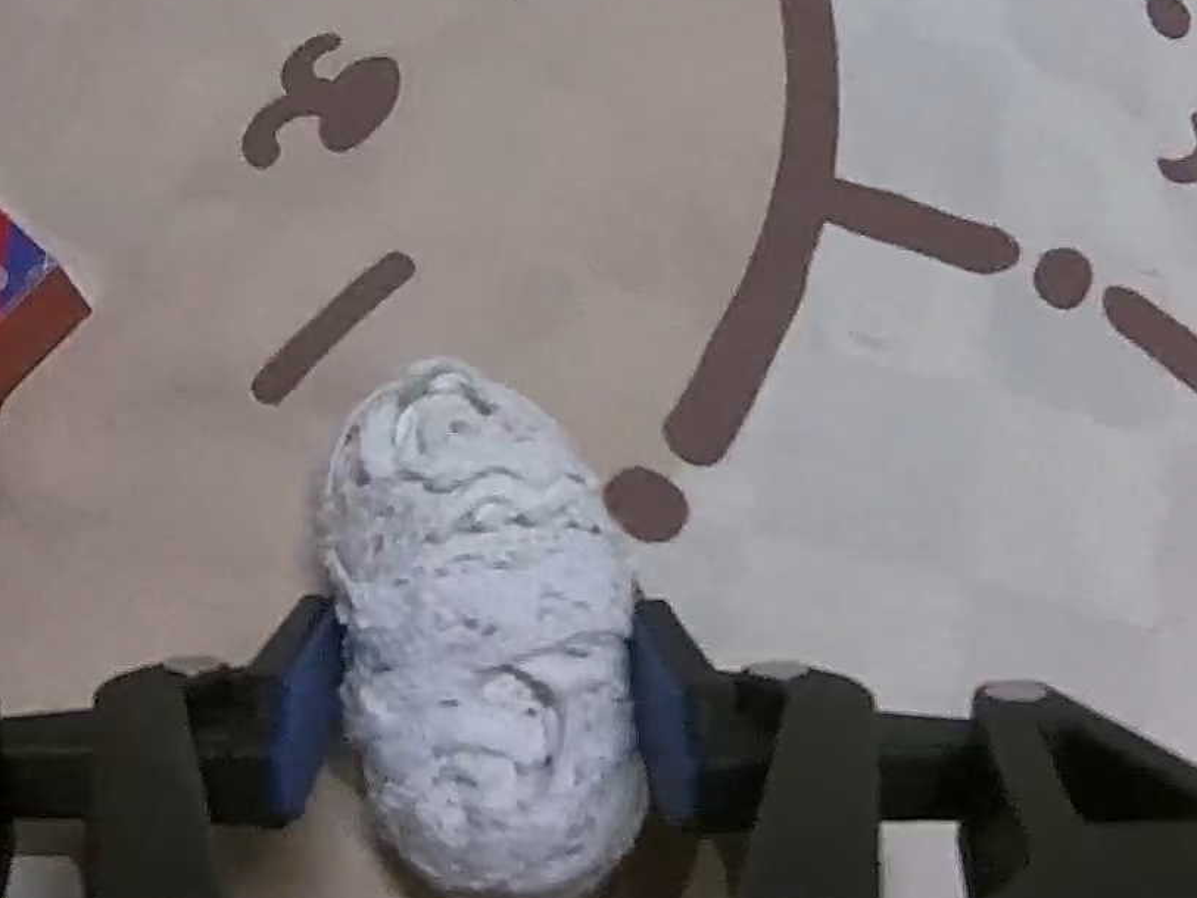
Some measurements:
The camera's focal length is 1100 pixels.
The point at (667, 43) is 0 mm above the bed.
